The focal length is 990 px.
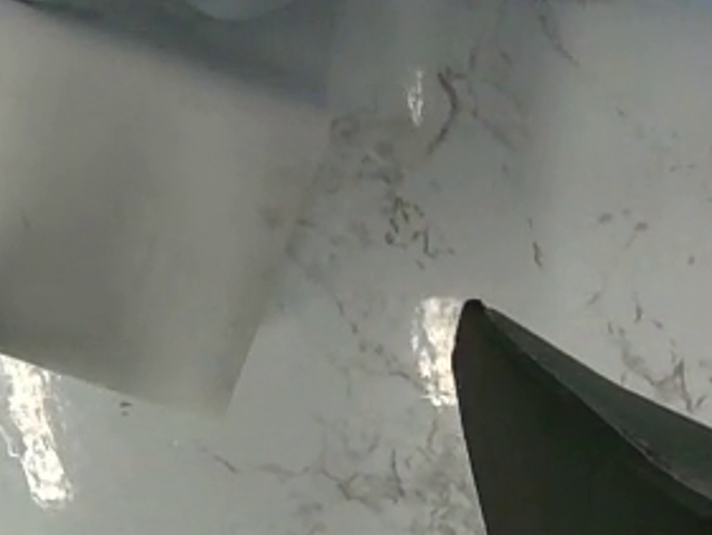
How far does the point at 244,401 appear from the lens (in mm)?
188

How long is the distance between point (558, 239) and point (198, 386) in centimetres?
7.3

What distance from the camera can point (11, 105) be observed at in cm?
13.0

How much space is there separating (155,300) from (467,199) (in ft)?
0.21

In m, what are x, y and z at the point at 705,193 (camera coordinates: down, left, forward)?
(-0.013, -0.059, 0.176)

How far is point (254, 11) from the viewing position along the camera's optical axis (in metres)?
0.12

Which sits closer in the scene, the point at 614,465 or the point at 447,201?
the point at 614,465

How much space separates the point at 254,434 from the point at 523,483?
8.0 centimetres

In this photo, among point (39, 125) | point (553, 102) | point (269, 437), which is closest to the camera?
point (39, 125)

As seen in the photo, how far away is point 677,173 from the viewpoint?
0.573ft

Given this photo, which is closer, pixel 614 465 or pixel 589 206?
pixel 614 465

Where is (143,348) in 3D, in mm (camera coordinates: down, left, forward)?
(11, 30, 136)

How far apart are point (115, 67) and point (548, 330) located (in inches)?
3.72

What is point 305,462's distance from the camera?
0.634 feet

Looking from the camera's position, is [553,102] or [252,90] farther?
[553,102]

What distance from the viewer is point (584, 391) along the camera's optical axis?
0.11 meters

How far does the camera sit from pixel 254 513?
19.7 centimetres

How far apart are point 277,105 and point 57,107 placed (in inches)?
1.19

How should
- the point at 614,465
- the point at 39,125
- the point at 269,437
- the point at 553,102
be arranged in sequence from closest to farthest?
1. the point at 614,465
2. the point at 39,125
3. the point at 553,102
4. the point at 269,437

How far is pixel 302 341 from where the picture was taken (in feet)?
0.60

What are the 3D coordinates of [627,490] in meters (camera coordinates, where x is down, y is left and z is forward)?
(0.019, -0.023, 0.092)

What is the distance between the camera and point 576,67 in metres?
0.17

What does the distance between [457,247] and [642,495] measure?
9.3cm
